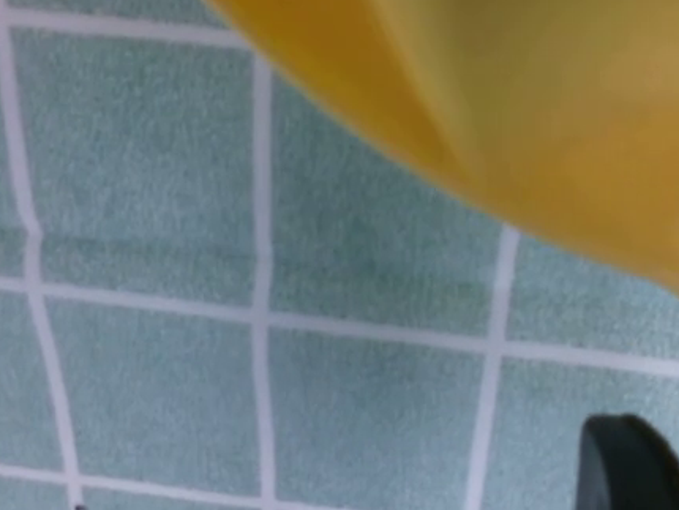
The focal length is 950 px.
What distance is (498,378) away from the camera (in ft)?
0.544

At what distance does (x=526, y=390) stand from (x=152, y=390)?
0.070 meters

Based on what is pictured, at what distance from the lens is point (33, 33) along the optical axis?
0.149 m

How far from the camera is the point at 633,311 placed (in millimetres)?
155

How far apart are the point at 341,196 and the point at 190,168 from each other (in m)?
0.025

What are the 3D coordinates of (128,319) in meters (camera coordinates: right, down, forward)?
(-0.038, 0.012, 0.173)

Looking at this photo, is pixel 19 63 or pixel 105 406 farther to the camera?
pixel 105 406

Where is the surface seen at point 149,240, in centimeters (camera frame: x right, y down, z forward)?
(-3.2, -0.2, 16.4)

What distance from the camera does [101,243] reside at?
0.545ft

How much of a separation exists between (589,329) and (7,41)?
10.4 cm

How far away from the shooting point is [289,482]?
188mm

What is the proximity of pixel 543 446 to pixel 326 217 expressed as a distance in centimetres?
5.9

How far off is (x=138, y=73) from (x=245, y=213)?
0.028 metres

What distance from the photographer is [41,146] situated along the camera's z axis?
15.8cm

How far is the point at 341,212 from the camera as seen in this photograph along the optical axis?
155 millimetres

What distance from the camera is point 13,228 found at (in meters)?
0.168

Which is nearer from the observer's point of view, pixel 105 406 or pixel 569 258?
pixel 569 258

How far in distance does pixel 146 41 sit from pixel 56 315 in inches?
2.23

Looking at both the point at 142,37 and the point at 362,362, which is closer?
the point at 142,37

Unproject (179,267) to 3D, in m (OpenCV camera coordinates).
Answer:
(-0.028, 0.002, 0.166)

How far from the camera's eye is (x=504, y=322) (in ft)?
0.525
